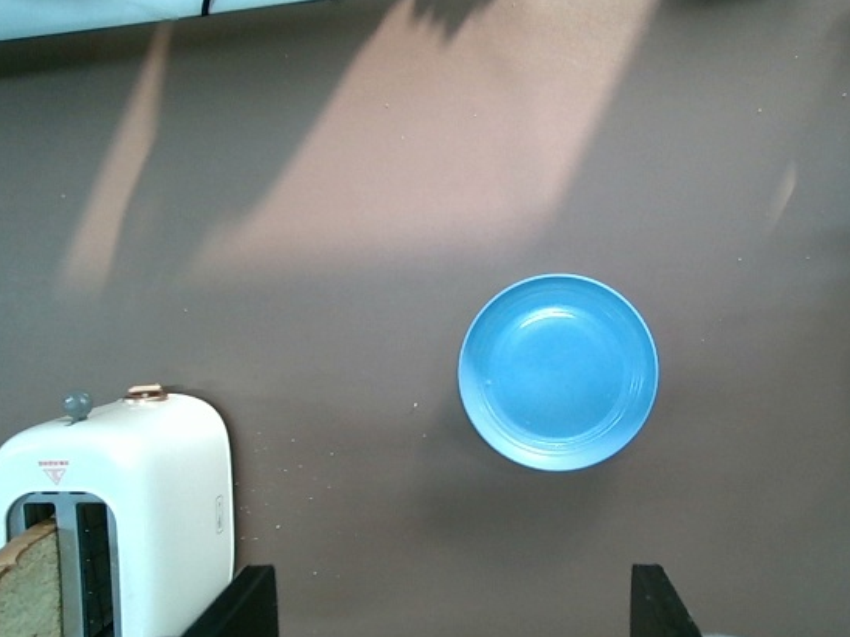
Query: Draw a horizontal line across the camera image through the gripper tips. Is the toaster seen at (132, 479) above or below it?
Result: above
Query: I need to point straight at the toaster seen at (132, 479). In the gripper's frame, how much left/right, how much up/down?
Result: 27.9 centimeters to the left / 6.8 centimeters down
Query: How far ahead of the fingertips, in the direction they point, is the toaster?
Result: 30.6 centimeters
